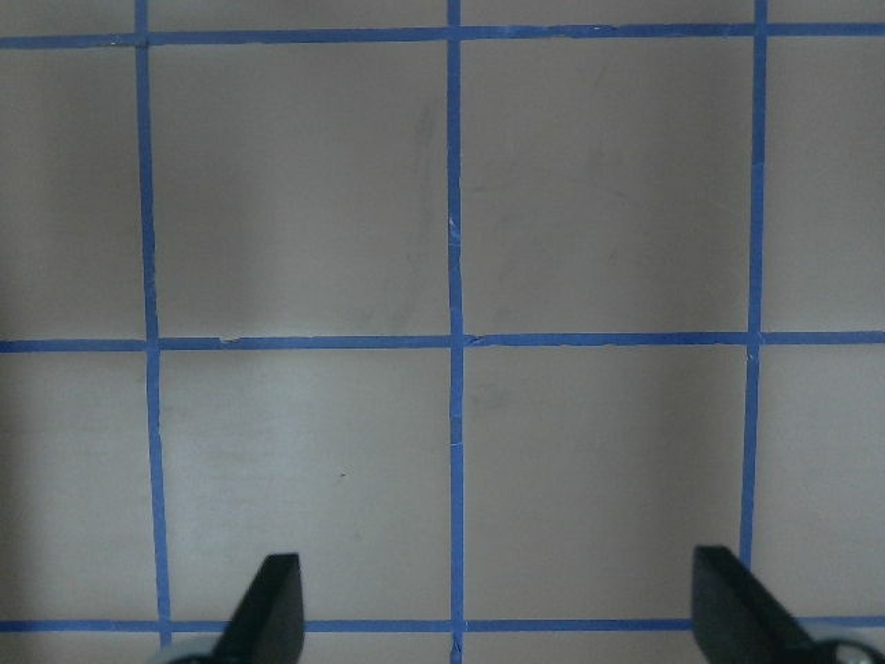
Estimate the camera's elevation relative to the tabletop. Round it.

about 20 inches

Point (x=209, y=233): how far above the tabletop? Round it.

about 0 inches

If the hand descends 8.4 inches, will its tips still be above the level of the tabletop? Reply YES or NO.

YES

